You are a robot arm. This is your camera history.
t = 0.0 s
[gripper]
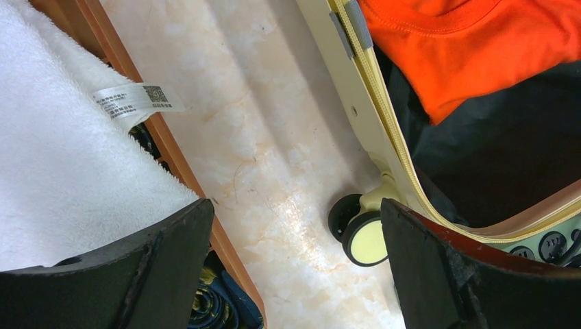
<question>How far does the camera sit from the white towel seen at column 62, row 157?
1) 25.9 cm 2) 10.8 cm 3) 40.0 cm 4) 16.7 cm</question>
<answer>4) 16.7 cm</answer>
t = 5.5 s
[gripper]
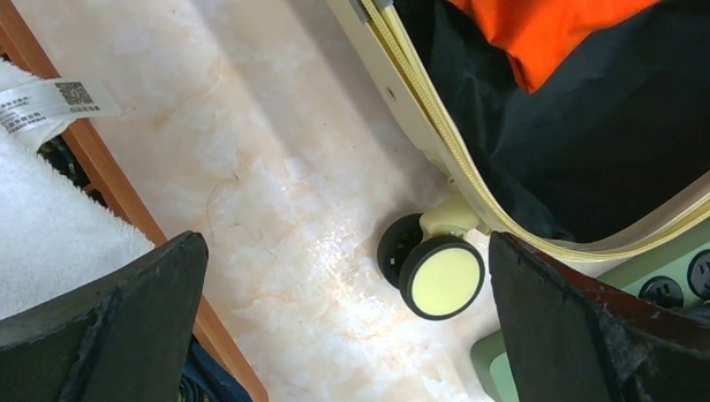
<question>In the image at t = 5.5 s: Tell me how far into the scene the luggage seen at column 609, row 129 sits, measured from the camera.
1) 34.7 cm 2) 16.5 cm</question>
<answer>1) 34.7 cm</answer>
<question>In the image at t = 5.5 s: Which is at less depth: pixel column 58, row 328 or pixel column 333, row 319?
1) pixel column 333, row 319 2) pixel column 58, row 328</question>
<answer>2) pixel column 58, row 328</answer>
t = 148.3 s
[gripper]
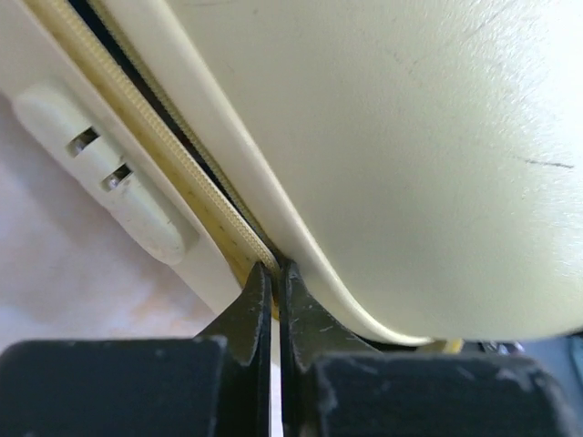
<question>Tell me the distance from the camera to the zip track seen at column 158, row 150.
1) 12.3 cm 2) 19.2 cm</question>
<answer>1) 12.3 cm</answer>
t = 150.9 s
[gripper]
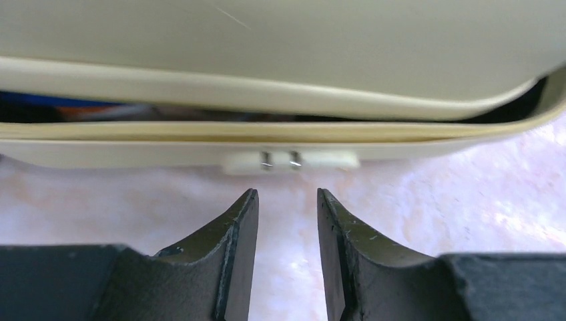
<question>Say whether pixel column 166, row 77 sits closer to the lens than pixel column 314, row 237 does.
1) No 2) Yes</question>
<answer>2) Yes</answer>
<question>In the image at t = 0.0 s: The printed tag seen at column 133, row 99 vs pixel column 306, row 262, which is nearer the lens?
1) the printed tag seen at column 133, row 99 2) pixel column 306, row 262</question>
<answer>1) the printed tag seen at column 133, row 99</answer>
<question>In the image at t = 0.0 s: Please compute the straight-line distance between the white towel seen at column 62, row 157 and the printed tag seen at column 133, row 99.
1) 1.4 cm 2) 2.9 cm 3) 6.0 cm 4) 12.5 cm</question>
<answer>3) 6.0 cm</answer>
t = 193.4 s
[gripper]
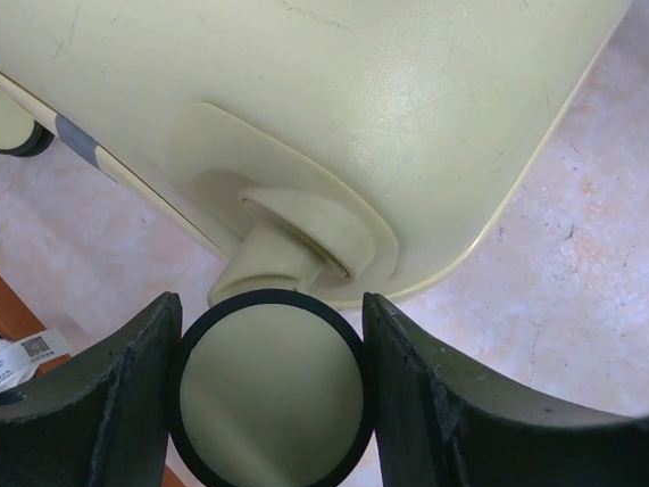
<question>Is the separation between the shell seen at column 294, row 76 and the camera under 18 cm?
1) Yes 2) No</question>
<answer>1) Yes</answer>
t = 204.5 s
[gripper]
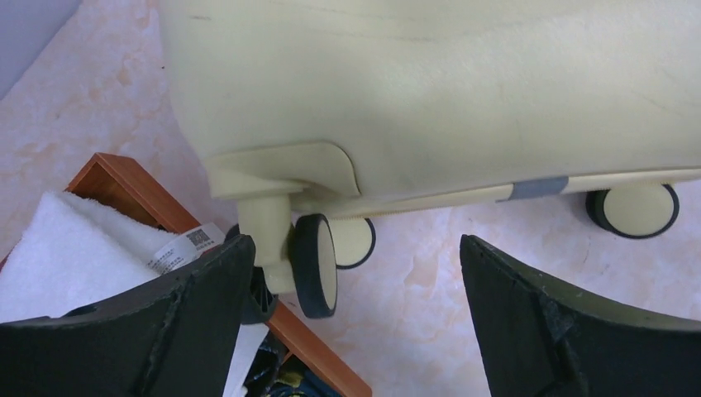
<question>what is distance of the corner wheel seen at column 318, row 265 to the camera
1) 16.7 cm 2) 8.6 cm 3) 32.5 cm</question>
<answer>1) 16.7 cm</answer>
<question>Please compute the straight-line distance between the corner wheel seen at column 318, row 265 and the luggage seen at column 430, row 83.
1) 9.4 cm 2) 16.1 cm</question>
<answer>1) 9.4 cm</answer>
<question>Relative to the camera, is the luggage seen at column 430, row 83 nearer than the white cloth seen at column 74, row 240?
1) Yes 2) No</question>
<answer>1) Yes</answer>
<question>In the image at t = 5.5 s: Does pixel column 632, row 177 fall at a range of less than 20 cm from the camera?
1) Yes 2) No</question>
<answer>2) No</answer>
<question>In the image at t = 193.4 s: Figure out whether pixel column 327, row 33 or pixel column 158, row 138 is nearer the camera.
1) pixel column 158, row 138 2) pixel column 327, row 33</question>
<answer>2) pixel column 327, row 33</answer>
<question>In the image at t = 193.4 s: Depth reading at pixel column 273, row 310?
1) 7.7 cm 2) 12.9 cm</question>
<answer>2) 12.9 cm</answer>
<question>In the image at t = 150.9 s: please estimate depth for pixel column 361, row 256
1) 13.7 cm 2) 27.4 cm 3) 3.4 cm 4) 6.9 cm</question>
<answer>4) 6.9 cm</answer>
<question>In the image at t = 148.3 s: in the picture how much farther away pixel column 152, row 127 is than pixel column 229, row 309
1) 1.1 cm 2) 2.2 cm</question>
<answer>2) 2.2 cm</answer>
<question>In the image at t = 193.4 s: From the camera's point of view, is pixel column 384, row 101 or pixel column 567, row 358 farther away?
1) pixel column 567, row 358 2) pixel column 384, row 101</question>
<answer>1) pixel column 567, row 358</answer>
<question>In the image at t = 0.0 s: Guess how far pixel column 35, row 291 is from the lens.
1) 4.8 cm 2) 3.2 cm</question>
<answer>1) 4.8 cm</answer>
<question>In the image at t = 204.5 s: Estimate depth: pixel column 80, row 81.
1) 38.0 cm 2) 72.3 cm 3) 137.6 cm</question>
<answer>1) 38.0 cm</answer>
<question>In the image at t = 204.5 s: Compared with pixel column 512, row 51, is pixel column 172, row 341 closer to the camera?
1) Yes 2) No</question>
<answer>1) Yes</answer>
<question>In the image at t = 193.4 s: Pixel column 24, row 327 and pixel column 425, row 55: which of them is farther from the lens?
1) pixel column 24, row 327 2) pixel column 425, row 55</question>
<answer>1) pixel column 24, row 327</answer>
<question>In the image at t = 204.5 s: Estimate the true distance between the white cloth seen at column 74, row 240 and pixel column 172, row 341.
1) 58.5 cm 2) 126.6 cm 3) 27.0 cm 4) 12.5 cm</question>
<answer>3) 27.0 cm</answer>
